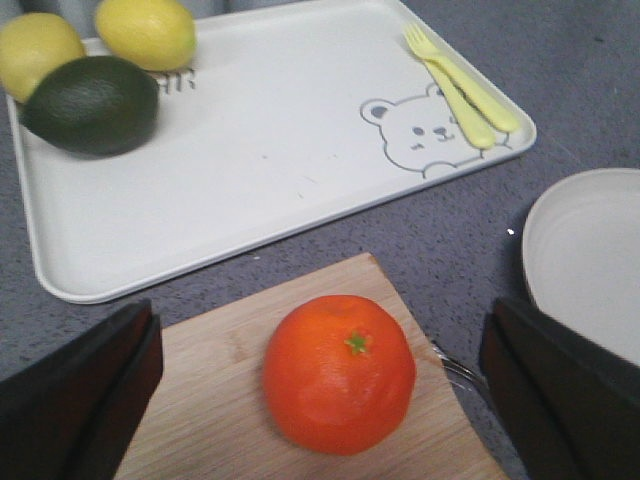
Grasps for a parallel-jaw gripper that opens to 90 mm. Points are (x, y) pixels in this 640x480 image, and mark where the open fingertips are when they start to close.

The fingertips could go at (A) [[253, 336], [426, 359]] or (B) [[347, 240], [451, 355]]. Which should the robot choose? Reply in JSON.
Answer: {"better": "A", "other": "misses"}

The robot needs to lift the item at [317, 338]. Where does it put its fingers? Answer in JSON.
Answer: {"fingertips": [[249, 348], [428, 407]]}

